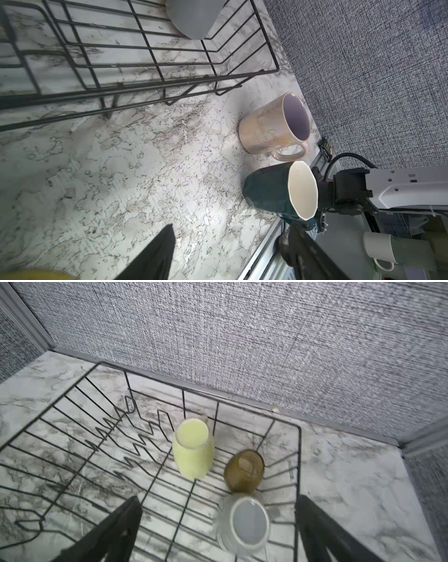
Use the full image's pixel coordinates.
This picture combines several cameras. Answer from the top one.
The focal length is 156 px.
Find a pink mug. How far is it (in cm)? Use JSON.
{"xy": [269, 130], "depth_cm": 27.1}
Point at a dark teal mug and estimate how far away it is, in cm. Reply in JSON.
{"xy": [273, 191], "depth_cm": 23.6}
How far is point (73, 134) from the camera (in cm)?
18.0
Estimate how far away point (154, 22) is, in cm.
27.4
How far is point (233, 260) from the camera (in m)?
0.264
